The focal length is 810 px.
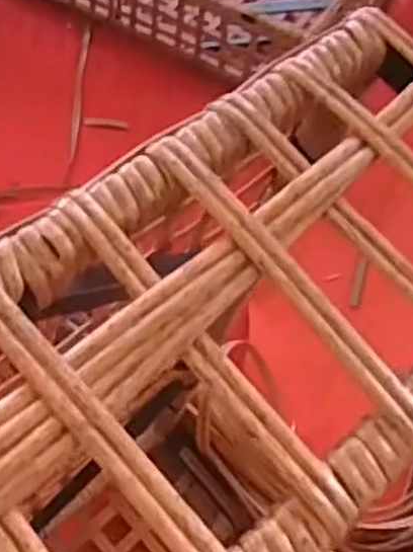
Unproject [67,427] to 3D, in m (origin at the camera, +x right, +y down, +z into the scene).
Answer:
(-0.039, 0.042, 0.230)

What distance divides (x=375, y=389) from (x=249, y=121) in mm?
104

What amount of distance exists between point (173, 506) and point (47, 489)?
0.04m

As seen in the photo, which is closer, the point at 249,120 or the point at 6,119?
the point at 249,120

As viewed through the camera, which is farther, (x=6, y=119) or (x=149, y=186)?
(x=6, y=119)

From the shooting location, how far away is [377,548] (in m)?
0.84

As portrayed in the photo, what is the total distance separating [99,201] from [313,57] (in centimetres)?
10.7

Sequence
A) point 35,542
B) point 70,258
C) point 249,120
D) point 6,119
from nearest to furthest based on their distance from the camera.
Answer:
point 35,542, point 70,258, point 249,120, point 6,119

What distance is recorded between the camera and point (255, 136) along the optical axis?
0.29 meters

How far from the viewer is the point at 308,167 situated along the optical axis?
0.28 meters

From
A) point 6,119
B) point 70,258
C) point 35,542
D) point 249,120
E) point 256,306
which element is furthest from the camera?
point 6,119

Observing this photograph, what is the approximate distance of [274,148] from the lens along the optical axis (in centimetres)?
28.6

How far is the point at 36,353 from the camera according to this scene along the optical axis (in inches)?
9.31

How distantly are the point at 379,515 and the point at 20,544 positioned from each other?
0.71m

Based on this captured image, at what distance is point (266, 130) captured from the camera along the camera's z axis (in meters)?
0.29

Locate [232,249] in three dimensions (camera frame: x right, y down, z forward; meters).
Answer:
(0.008, -0.009, 0.265)

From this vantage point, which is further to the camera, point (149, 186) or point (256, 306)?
point (256, 306)

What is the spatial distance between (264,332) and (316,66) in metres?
0.70

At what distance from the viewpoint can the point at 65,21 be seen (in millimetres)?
1238

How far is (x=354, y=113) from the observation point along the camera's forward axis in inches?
11.65

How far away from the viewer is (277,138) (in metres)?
0.29

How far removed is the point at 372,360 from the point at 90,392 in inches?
3.50

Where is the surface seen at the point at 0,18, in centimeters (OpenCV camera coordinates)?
(-32.7, -40.8, 125.1)
